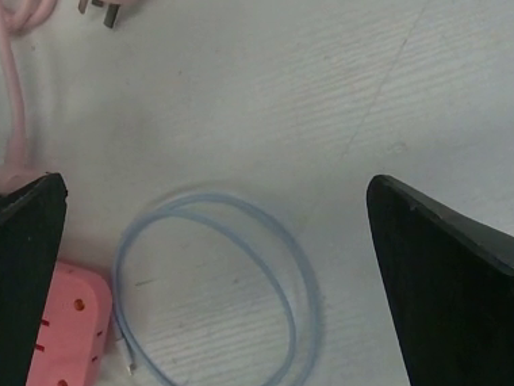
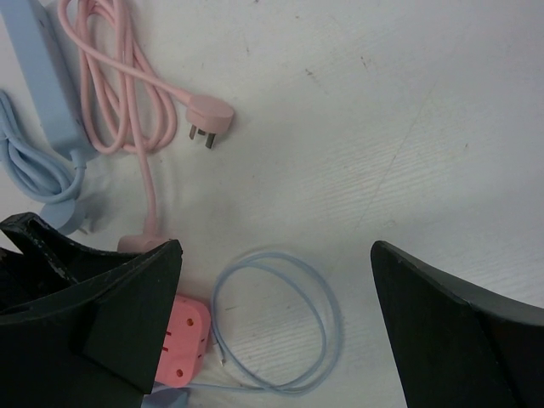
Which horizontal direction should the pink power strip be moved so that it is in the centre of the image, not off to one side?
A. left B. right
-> B
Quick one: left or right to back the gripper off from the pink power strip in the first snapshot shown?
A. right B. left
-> A
